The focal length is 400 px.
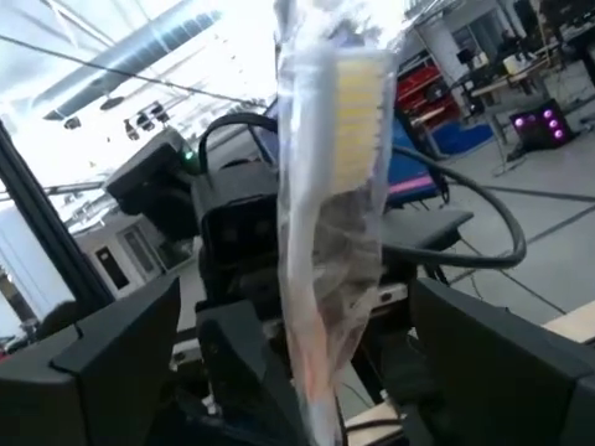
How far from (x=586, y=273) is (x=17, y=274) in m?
4.245

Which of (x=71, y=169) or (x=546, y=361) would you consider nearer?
(x=546, y=361)

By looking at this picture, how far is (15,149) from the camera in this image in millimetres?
541

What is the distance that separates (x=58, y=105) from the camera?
3.636 metres

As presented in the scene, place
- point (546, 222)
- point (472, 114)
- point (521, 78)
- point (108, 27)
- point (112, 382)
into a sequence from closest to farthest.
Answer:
point (112, 382) < point (546, 222) < point (108, 27) < point (521, 78) < point (472, 114)

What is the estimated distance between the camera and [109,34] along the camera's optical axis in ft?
11.740

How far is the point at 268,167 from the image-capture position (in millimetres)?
233

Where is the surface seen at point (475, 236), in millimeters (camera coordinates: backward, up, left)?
(-3587, -112, -1509)

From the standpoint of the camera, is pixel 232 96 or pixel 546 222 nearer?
pixel 546 222

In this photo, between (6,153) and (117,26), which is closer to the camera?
(6,153)

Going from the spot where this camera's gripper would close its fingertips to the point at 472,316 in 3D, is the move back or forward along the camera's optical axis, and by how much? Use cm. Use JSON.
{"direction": "back", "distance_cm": 2.5}

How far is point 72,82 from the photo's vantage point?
3603mm

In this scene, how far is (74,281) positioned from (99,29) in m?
3.764

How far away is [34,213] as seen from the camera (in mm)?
537

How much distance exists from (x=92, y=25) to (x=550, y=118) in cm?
480.6

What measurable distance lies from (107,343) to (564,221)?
11.716 feet

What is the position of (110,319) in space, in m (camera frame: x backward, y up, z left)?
(-0.075, -0.019, 0.036)

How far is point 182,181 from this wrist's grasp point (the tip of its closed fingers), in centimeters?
17.4

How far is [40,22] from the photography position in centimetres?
309.2

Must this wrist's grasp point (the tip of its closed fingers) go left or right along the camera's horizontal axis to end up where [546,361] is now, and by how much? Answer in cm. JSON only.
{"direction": "right", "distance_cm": 3.9}

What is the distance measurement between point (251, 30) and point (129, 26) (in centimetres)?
127.6

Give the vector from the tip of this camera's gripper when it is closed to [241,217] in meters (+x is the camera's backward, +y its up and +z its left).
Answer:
(-0.106, 0.022, 0.030)

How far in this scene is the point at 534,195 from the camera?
3808mm

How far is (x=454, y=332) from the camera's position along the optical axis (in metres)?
0.090

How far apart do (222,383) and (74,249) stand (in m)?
0.463

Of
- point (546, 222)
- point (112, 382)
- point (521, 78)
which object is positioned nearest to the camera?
point (112, 382)

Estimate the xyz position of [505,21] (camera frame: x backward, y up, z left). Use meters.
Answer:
(-4.868, 2.323, -2.381)
